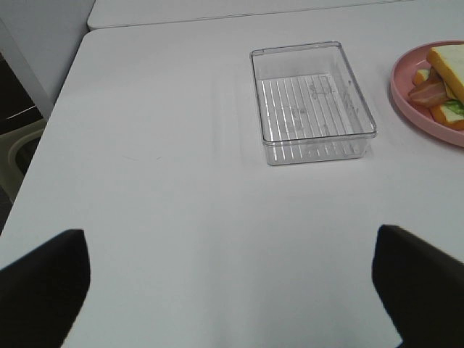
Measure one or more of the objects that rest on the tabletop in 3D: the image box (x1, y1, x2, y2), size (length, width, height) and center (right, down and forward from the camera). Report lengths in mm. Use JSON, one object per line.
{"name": "clear plastic basket", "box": [250, 41, 376, 165], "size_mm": [188, 132, 46], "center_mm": [102, -101, 490]}

